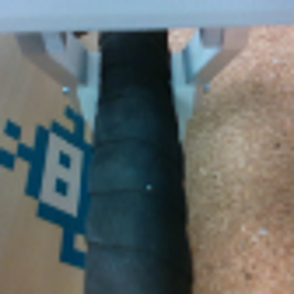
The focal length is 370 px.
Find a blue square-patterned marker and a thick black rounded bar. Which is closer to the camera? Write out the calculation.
Blue square-patterned marker: at (54, 176), depth ≈ 19.6 cm
Thick black rounded bar: at (138, 176), depth ≈ 11.7 cm
Comparison: 11.7 < 19.6
Answer: thick black rounded bar
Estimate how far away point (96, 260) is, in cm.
11.0
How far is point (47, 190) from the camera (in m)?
0.190
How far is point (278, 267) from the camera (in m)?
0.222
